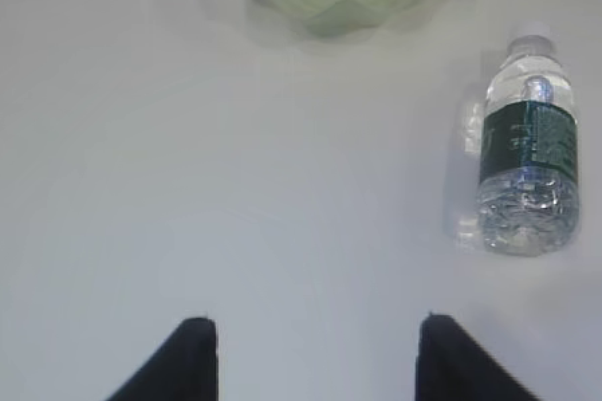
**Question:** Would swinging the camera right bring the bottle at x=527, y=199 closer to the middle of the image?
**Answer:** yes

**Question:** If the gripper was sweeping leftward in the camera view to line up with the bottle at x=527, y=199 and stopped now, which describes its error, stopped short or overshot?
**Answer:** overshot

